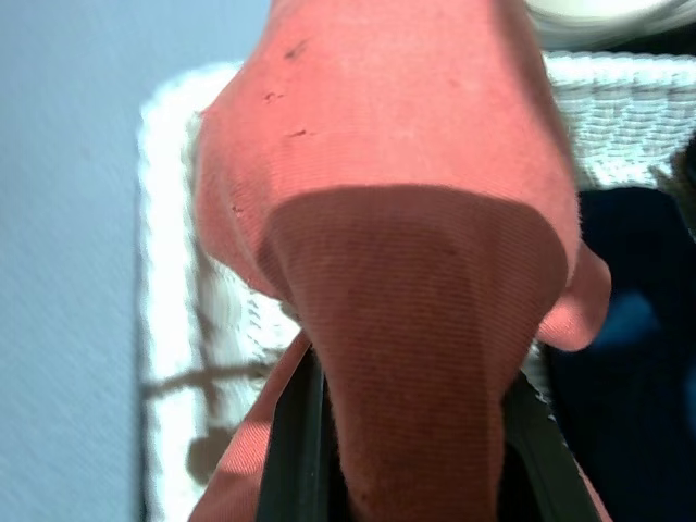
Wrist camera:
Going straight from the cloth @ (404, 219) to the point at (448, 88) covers 2.3 cm.
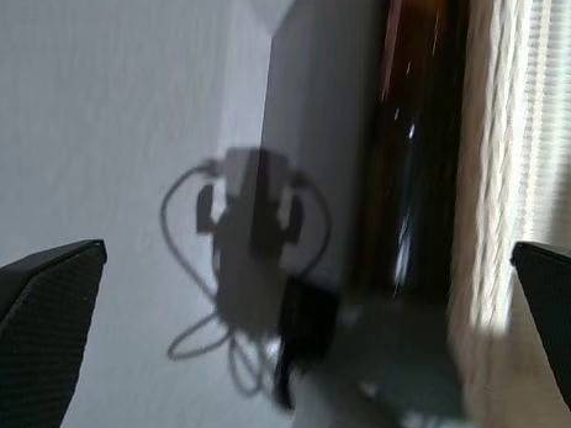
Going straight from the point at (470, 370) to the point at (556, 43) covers 19.4 cm.
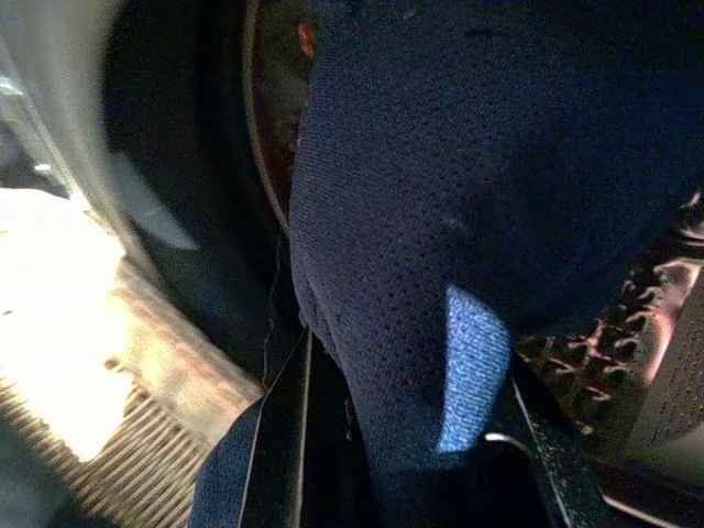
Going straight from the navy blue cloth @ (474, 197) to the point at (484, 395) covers 3.1 cm.
